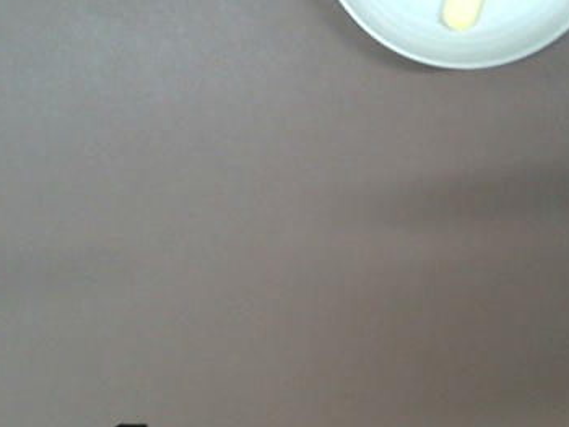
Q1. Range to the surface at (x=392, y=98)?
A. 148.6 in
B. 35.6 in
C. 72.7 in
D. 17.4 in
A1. D

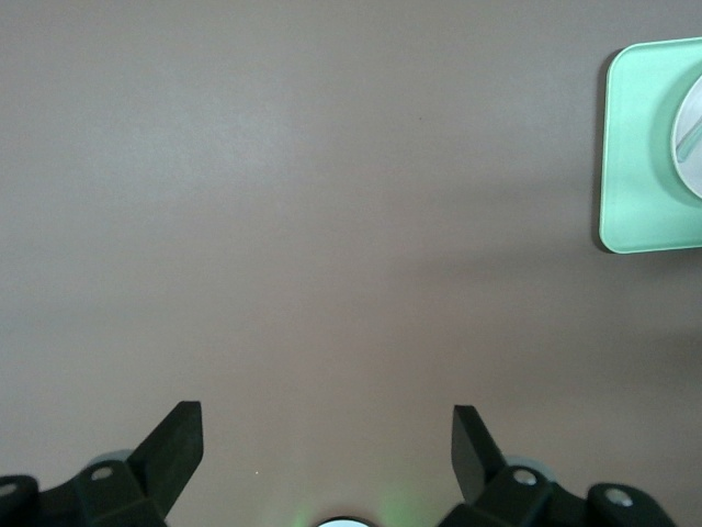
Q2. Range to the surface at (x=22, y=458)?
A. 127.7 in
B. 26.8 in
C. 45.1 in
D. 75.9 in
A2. B

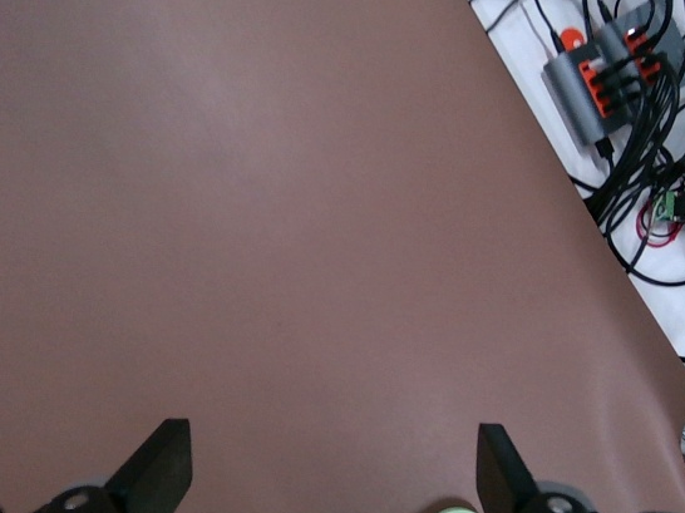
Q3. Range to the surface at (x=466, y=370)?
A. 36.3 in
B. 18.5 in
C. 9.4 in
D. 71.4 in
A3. B

